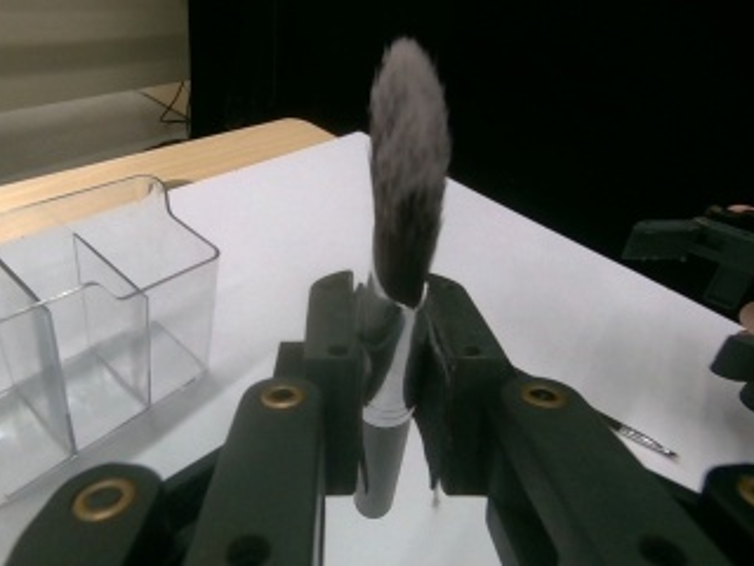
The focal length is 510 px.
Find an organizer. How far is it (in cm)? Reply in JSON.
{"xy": [34, 310], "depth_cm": 17.8}
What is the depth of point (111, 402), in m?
0.240
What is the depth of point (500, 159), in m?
1.006
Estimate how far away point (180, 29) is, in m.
1.644
